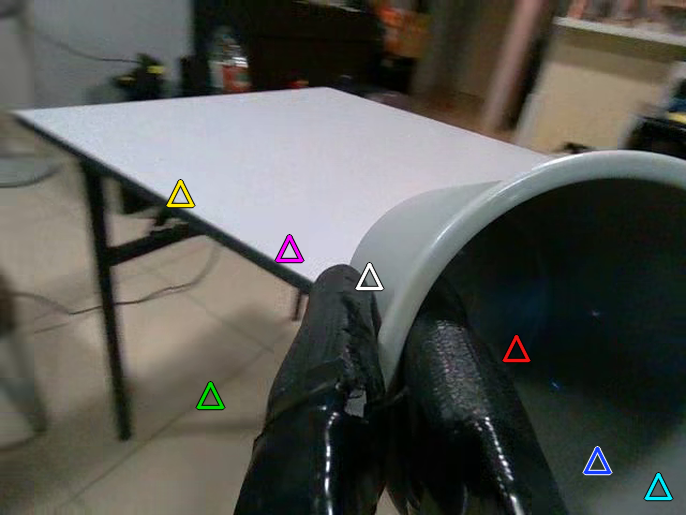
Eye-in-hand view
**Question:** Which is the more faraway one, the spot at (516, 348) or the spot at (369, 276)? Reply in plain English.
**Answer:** The spot at (516, 348) is more distant.

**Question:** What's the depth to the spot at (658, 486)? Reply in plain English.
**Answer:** Roughly 10.7 cm from the viewpoint.

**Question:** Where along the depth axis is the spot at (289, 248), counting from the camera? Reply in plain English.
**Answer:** The spot at (289, 248) sits about 37.8 cm away.

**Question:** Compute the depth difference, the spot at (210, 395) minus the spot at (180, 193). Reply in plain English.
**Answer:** It's 54.4 cm farther away.

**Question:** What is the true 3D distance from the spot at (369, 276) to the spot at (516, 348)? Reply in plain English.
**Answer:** Straight line: 7.5 cm.

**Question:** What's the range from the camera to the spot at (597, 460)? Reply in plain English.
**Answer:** Close to 11.3 cm.

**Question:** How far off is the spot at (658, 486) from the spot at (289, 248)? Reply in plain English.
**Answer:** approx 30.4 cm

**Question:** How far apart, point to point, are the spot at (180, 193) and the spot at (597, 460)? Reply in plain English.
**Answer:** Looks like 40.7 cm.

